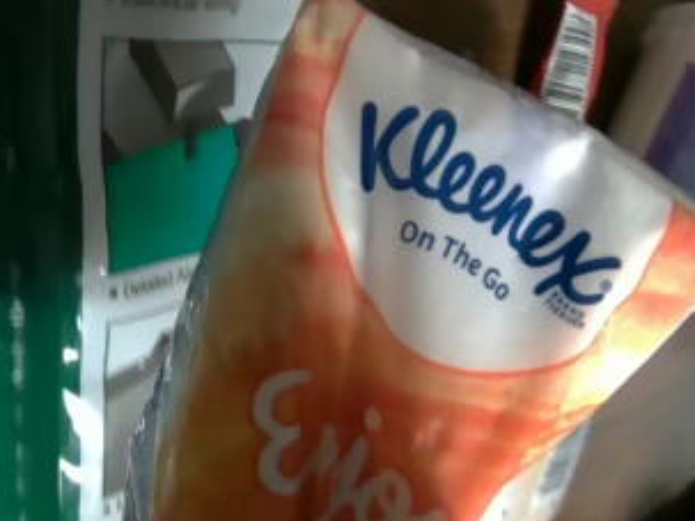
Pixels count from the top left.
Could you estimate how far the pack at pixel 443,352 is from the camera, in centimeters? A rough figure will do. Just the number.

7

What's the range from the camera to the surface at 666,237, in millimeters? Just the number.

73

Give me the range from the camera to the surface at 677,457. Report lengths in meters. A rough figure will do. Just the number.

0.50

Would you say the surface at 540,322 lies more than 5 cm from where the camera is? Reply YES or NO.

YES

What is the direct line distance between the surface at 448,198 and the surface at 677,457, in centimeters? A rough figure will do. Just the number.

49

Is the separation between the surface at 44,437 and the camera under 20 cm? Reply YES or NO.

YES

